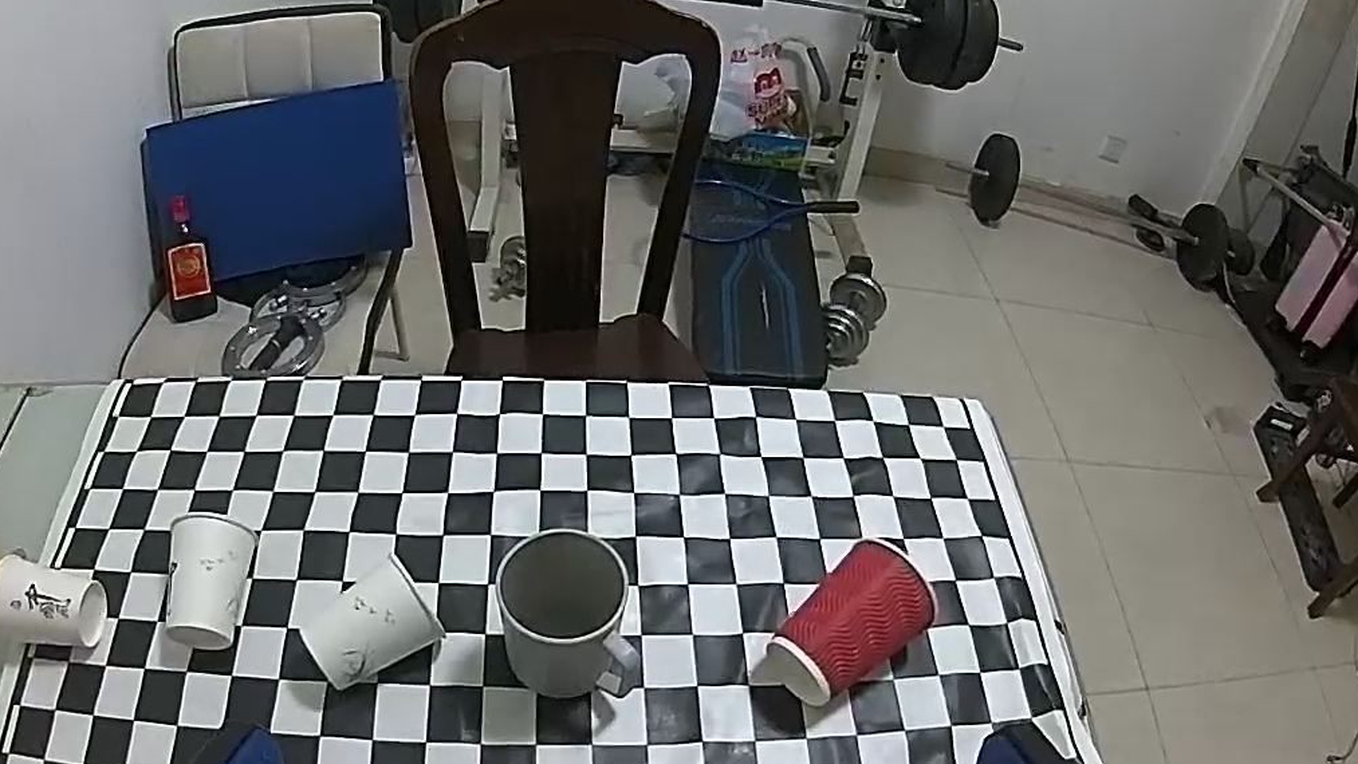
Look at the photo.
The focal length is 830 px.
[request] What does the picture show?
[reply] Several paper cups and a grey mug sit on a black-and-white checkered table, with a dark wooden chair and weightlifting equipment behind it.
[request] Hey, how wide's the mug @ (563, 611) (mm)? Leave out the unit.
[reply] 78
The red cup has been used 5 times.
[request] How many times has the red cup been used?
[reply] The red cup has been used 5 times.
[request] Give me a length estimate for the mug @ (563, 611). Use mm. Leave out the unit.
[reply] 111
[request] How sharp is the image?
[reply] It is a little soft and grainy, but the main objects are still clear.
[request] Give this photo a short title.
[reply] Cups on a checkered tablecloth
